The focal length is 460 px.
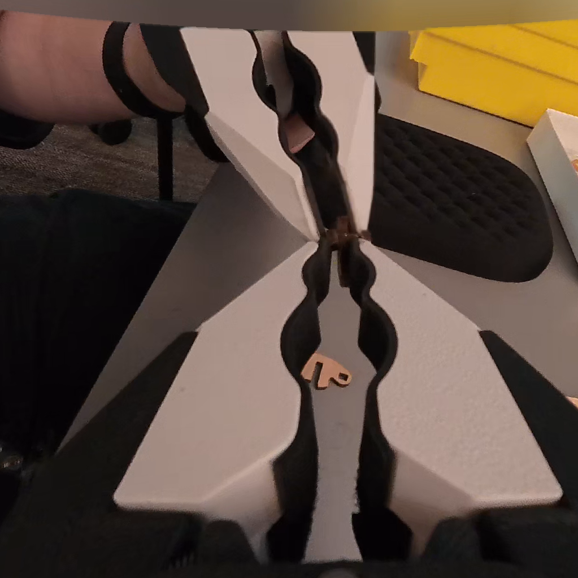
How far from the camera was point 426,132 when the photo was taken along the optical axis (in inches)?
12.88

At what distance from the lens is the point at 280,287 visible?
0.363 ft

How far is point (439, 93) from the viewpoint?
40.5 centimetres

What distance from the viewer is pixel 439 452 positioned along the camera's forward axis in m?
0.068

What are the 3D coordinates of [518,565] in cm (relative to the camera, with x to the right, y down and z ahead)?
(2.9, 3.4, 5.4)

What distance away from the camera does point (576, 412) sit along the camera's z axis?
0.234ft

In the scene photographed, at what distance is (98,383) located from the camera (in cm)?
18.9

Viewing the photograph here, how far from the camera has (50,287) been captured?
36.4 cm

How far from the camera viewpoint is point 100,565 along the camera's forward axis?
0.201ft

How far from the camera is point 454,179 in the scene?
29.9 cm
